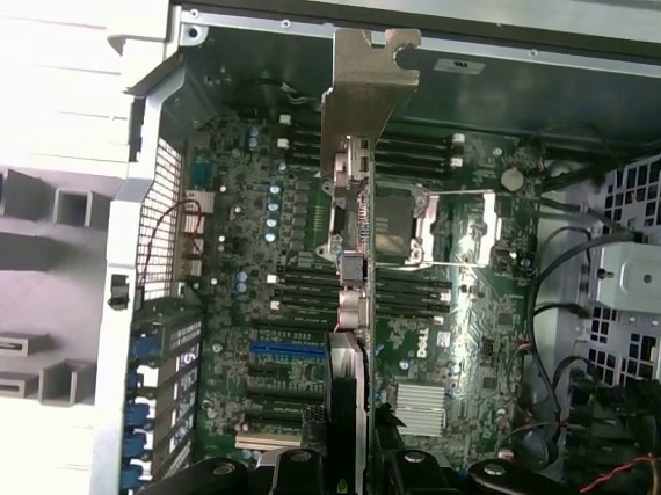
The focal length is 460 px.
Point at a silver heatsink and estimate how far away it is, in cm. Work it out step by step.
Position in the image: (415, 405)
Edge pixels: (418, 436), (423, 384)
Span in pixels = √((423 - 418)² + (436 - 384)²) = 52 px
Real span ≈ 4.6 cm
Depth = focal length · real span / span in pixels = 460 · 4.6 / 52 = 40.7 cm
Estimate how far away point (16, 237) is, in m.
0.361
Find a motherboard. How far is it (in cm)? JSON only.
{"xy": [470, 347], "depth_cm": 40.5}
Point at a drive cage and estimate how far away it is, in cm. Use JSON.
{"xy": [654, 255], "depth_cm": 32.5}
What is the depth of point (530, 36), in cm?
24.9
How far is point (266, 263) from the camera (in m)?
0.398
